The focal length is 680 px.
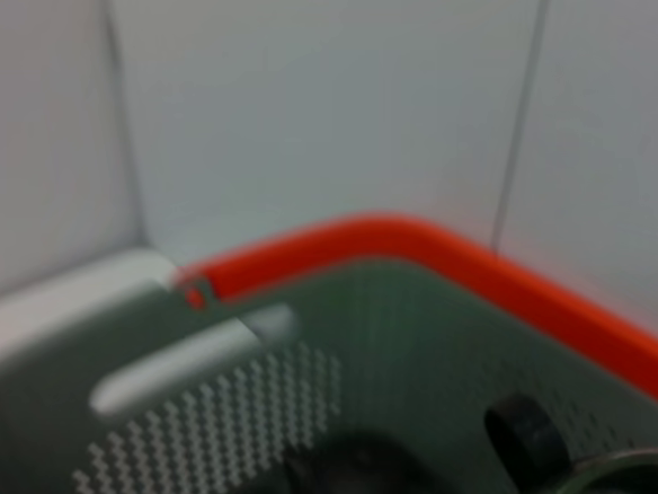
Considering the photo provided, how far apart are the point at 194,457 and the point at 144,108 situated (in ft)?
1.10

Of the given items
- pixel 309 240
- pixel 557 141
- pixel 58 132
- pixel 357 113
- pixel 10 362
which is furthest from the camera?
pixel 58 132

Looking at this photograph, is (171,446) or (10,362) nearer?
(10,362)

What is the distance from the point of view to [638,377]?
0.987ft

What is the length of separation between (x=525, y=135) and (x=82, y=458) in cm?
26.9

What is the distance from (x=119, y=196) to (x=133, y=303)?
384mm

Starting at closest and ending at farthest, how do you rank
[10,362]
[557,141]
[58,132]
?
[10,362]
[557,141]
[58,132]

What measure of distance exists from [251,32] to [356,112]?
4.07 inches

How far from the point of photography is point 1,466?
29.8cm

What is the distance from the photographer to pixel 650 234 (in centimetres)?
30.4

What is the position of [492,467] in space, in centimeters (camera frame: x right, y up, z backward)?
(9.5, -12.7, -39.5)

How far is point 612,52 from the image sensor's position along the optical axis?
0.29 metres

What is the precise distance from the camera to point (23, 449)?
30.7 cm

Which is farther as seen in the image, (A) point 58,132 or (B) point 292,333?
(A) point 58,132

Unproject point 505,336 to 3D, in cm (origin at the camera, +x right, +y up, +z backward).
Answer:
(9.2, -4.7, -35.5)

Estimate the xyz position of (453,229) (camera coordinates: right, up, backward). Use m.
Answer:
(0.069, 0.010, -0.377)

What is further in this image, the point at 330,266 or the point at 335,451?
the point at 335,451

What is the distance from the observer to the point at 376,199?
42.8cm

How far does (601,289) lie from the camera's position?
0.33 meters

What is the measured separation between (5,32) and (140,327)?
343 millimetres

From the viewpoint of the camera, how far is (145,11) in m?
0.55

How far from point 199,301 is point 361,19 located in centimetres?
18.4

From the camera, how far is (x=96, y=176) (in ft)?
2.14
